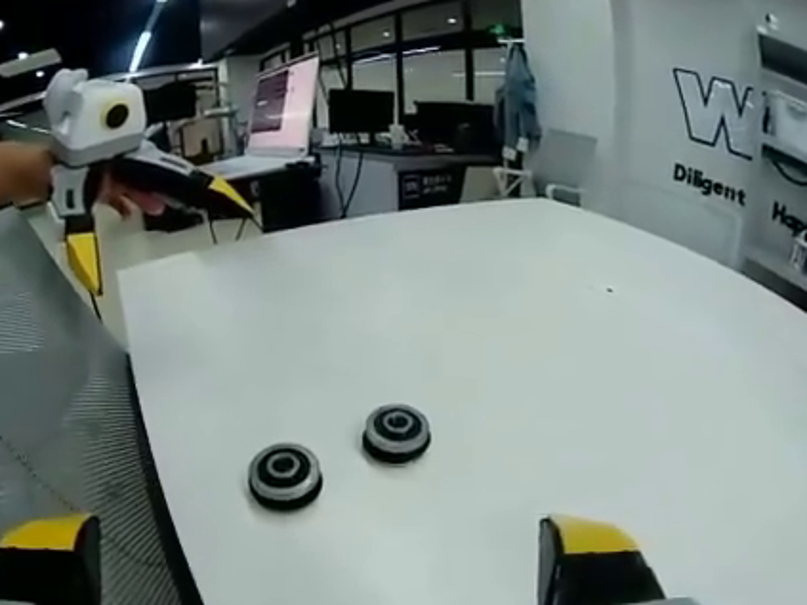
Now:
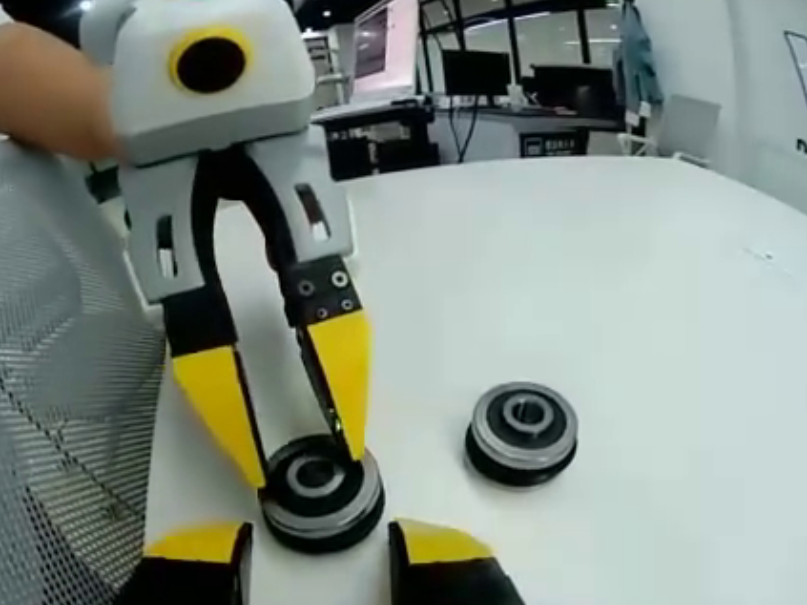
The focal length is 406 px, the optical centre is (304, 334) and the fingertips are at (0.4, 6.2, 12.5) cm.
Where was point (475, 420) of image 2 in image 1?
[367, 428]
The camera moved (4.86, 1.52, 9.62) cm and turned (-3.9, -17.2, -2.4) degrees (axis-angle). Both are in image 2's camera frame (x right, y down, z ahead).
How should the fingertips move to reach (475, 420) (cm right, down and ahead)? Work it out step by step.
Same point in image 1: (367, 428)
Lens distortion: too large to triangulate
Estimated depth ≈ 14.0 cm
Right of the camera ≈ 6.4 cm
Down from the camera ≈ 3.2 cm
Offset = (right, down, depth) - fingertips = (6.4, 3.2, 14.0) - (0.4, 6.2, 12.5) = (6.0, -3.0, 1.5) cm
If I closed now, would that point be between the fingertips? no
